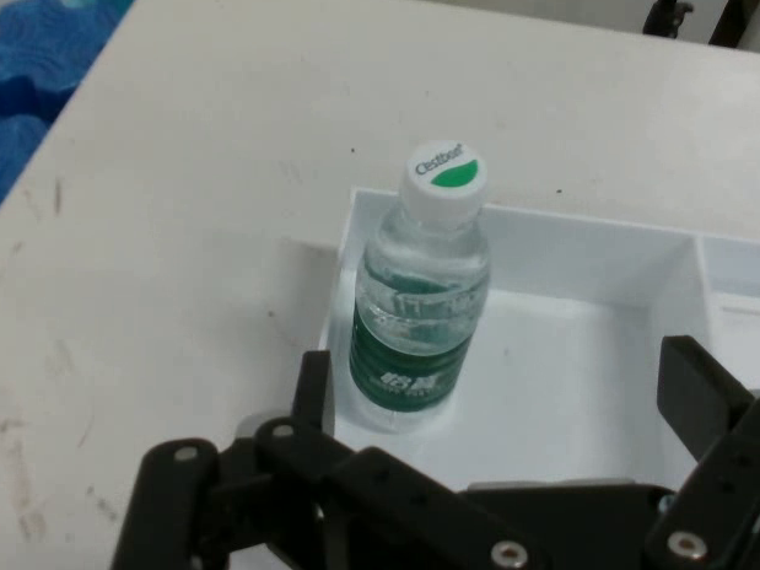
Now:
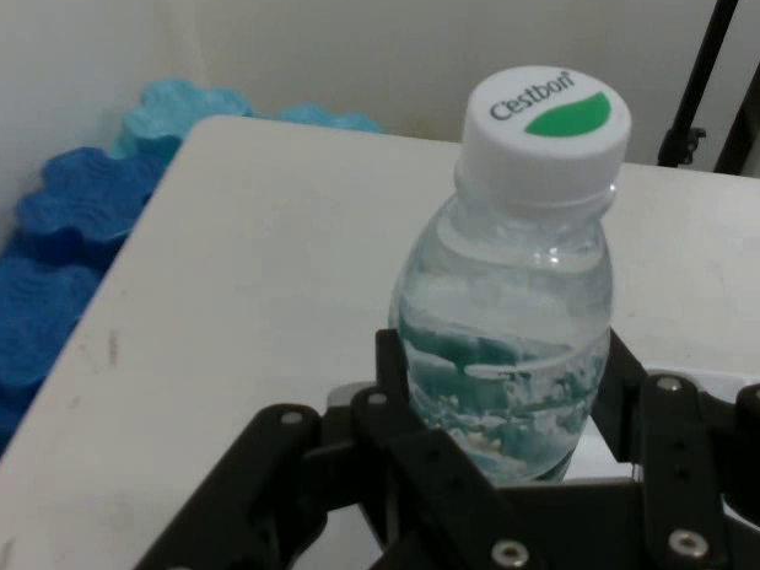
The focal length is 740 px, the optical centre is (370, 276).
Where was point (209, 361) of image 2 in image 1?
[157, 211]
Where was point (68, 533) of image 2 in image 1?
[7, 369]
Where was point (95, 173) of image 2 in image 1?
[49, 21]
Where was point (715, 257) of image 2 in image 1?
[686, 126]
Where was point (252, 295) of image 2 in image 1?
[205, 147]
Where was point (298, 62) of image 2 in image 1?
out of view
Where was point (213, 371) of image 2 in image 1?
[161, 220]
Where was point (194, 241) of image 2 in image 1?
[146, 90]
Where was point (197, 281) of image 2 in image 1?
[147, 131]
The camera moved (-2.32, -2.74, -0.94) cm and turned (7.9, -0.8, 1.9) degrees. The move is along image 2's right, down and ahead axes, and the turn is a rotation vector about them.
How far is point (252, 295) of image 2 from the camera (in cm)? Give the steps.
Match in image 1: (205, 147)
Lens distortion: small
With the camera's turn undone = (205, 147) rotated by (-7.9, 0.8, -1.9) degrees = (216, 256)
Disparity in y = 256 - 295 = -39 px
Pixels from centre = 256 - 276 = -20 px
Depth = (focal length * move down - pixels from centre * move ahead) / disparity = (740 * (-2.74) - (-20) * (-0.94)) / (-39) = (-2027.6 - 18.8) / (-39) = -2046.4 / (-39) = 52.5 cm
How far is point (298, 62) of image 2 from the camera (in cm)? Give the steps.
Match in image 1: out of view, so can't triangulate
Estimated depth: about 102.4 cm
